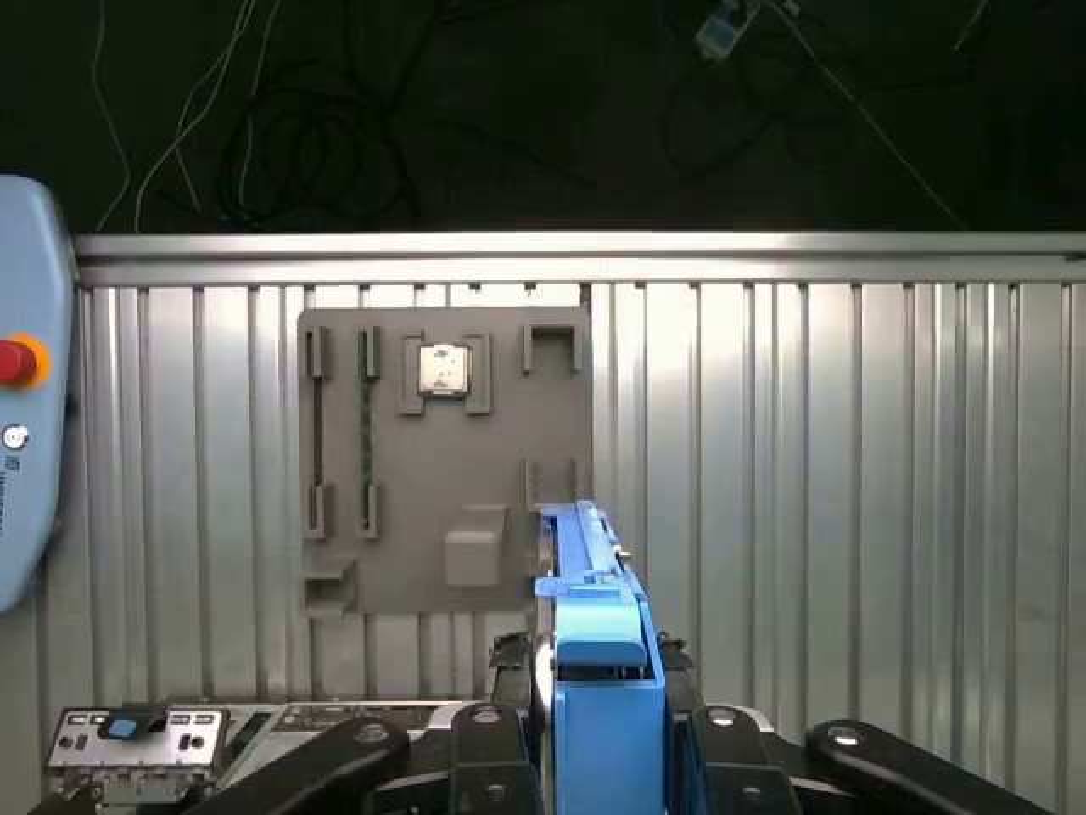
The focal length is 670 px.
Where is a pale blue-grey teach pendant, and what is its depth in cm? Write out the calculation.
Position in the image: (26, 410)
Edge pixels: (38, 182), (38, 562)
Size in pixels = 562 − 182 = 380 px
Actual size ≈ 25.3 cm
Distance = focal length × actual size / size in pixels = 670 × 25.3 / 380 = 44.6 cm
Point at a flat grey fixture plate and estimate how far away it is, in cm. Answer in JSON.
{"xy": [509, 440], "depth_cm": 47.3}
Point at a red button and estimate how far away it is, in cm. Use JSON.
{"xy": [16, 360], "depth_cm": 42.2}
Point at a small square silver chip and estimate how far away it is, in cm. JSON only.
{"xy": [443, 370], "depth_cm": 45.8}
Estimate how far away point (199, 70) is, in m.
1.281
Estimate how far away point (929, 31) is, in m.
1.265
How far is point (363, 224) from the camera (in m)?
1.280
